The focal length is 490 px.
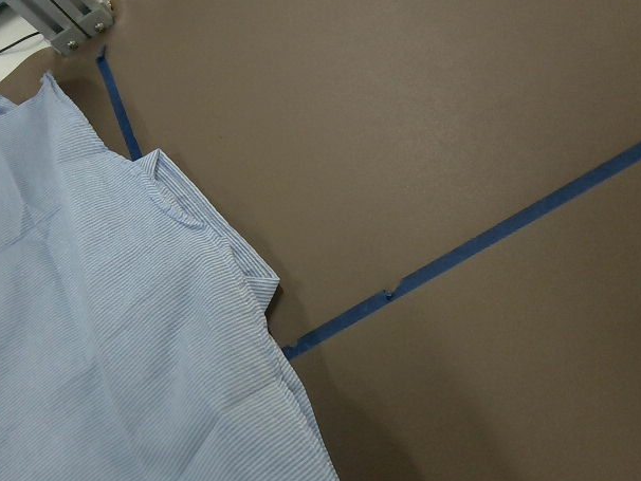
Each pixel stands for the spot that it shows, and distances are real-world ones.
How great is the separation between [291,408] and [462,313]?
119 mm

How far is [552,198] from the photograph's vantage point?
1.019 ft

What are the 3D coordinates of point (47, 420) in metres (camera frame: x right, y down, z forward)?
(-0.201, 0.132, 0.362)

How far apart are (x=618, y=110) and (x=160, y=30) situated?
1.300 ft

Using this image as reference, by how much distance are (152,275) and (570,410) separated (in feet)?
0.907

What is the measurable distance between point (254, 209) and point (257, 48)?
153 mm

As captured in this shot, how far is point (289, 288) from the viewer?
344 millimetres

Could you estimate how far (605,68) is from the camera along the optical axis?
330mm

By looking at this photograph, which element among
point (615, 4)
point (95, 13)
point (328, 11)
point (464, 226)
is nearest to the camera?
point (464, 226)

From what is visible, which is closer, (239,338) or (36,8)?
(239,338)

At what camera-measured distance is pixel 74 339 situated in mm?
384

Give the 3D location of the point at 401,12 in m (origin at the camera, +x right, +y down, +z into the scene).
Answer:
(0.066, -0.185, 0.393)

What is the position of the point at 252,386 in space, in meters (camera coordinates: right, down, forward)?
(-0.041, 0.087, 0.293)

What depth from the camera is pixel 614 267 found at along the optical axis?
0.944 feet

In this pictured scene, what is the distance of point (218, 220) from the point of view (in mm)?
374

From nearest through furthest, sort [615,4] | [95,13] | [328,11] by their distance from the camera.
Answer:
[615,4] < [328,11] < [95,13]

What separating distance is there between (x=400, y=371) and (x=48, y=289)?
0.980 ft

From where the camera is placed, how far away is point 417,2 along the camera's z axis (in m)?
0.392

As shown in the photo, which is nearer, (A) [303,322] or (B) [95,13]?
(A) [303,322]

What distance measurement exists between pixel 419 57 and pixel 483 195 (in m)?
0.126

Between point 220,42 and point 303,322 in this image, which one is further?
point 220,42

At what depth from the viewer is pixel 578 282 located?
0.290 m

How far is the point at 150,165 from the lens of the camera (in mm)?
400
